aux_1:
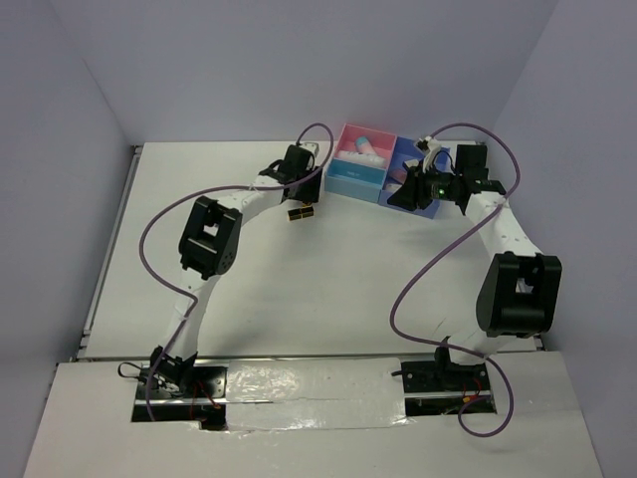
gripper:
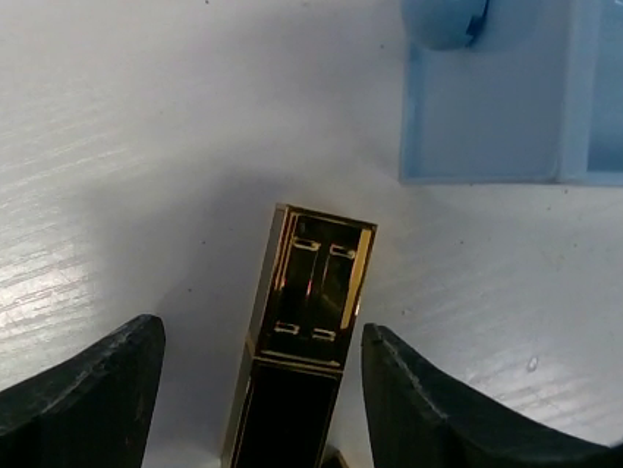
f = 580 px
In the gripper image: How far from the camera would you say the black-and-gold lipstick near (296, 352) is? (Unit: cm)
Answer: 13.7 centimeters
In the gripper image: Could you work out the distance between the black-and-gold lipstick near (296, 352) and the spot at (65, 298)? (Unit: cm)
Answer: 6.3 centimeters
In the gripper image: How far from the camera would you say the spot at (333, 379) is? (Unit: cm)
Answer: 13.8 centimeters
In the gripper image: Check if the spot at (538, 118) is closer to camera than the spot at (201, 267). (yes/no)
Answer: yes
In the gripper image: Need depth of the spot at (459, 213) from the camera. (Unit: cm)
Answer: 16.3 centimeters
